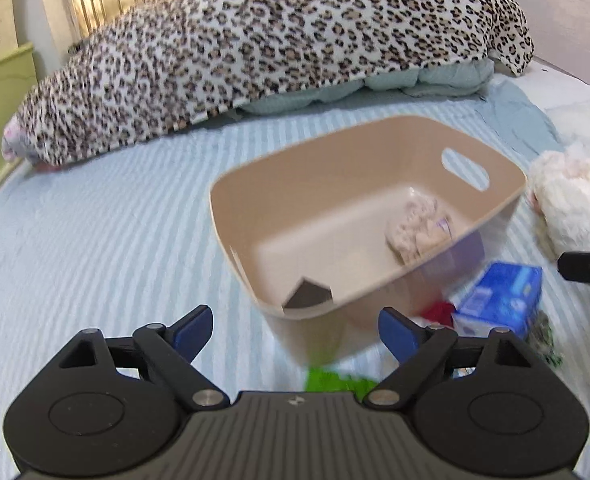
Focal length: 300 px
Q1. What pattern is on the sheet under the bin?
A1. The sheet has pale blue and white stripes.

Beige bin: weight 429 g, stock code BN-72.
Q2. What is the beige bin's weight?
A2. The beige bin weighs 429 g.

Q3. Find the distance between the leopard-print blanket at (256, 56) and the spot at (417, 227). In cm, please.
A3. Around 47.7 cm.

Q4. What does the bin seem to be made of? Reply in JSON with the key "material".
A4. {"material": "plastic"}

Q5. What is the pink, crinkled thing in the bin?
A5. It looks like a fabric scrunchie.

